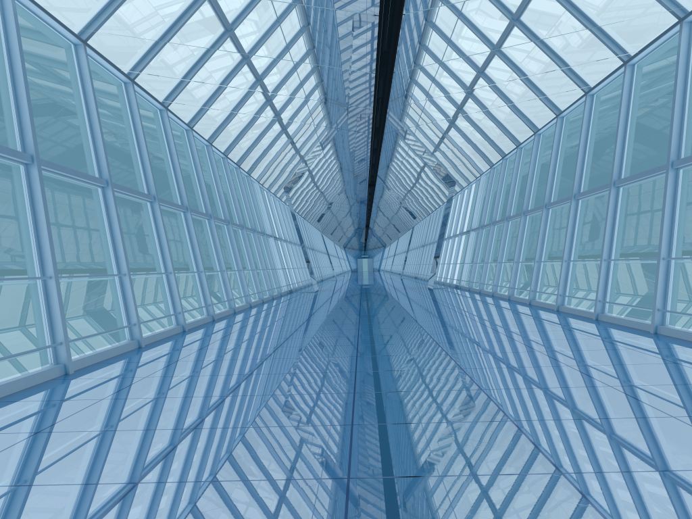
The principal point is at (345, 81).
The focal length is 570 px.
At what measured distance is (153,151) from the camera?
30.9 meters

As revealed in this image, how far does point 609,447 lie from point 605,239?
7.47m

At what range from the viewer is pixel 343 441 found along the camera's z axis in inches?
130

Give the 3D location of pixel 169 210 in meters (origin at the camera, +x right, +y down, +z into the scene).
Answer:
(-8.37, 6.15, 27.21)

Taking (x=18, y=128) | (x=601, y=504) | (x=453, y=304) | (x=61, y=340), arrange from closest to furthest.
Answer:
(x=601, y=504) < (x=61, y=340) < (x=18, y=128) < (x=453, y=304)

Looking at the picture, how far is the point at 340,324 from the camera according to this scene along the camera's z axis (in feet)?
32.5

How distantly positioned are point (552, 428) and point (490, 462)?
764mm

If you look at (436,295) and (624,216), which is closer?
(436,295)

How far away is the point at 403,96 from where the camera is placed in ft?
31.0

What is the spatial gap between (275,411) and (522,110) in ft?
33.1

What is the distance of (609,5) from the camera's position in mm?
7487

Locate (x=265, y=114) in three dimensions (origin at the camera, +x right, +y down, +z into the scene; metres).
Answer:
(-1.67, 0.69, 11.83)

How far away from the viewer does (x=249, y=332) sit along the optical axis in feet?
29.8

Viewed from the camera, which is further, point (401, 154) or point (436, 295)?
point (436, 295)

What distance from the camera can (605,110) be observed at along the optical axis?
34.2 m

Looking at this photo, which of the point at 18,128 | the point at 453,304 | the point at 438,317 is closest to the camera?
the point at 18,128

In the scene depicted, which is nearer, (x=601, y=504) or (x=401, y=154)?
(x=601, y=504)

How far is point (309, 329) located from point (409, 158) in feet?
23.2

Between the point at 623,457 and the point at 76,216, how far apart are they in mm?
32940

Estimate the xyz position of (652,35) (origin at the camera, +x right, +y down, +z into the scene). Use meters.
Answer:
(5.03, -0.75, 9.39)

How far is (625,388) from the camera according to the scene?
4433 mm

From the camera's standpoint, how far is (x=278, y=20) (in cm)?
686

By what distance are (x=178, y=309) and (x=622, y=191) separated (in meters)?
27.0
